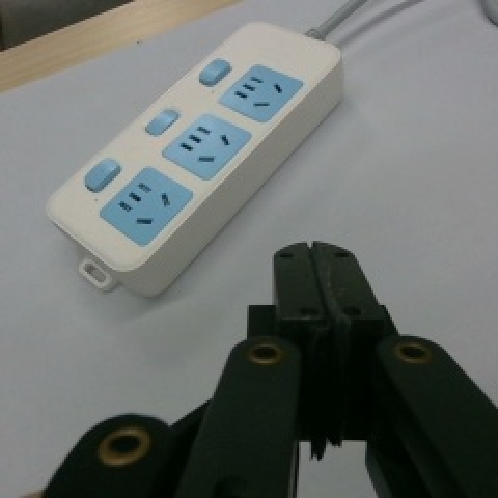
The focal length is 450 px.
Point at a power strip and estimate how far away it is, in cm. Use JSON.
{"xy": [146, 202], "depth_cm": 20.6}
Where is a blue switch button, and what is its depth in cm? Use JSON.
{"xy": [104, 171], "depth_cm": 21.7}
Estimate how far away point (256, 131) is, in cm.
21.9
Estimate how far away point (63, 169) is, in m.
0.270
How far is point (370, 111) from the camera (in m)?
0.257
